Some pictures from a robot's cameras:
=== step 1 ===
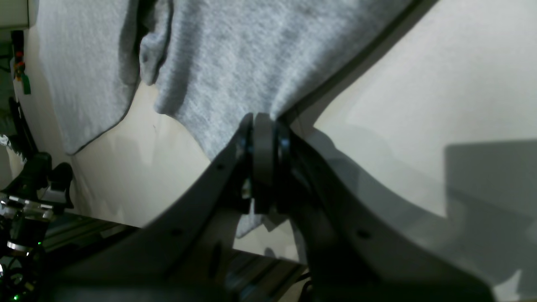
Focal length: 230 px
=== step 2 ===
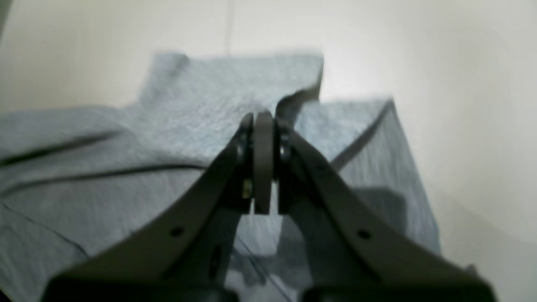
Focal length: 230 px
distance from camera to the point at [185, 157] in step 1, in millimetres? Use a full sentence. The point at [185, 157] in step 1 is at a depth of 189 millimetres.
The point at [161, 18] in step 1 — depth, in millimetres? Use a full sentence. The picture puts the point at [161, 18] in step 1 at a depth of 168 millimetres.
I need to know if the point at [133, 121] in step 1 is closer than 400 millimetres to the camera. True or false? True.
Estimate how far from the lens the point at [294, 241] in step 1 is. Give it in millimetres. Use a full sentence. The point at [294, 241] in step 1 lies at roughly 134 millimetres from the camera.
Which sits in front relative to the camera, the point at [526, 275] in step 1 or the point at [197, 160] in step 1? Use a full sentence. Between the point at [526, 275] in step 1 and the point at [197, 160] in step 1, the one that comes first in depth is the point at [526, 275] in step 1.
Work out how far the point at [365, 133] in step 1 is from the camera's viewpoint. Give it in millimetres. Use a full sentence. The camera sees the point at [365, 133] in step 1 at a depth of 97 millimetres.
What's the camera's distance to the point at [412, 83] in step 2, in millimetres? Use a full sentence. Along the camera's viewing axis, the point at [412, 83] in step 2 is 165 millimetres out.
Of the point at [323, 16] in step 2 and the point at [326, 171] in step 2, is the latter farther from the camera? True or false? False.
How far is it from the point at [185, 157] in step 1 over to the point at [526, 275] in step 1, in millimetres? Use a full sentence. distance from the point at [185, 157] in step 1 to the point at [526, 275] in step 1 is roughly 196 millimetres
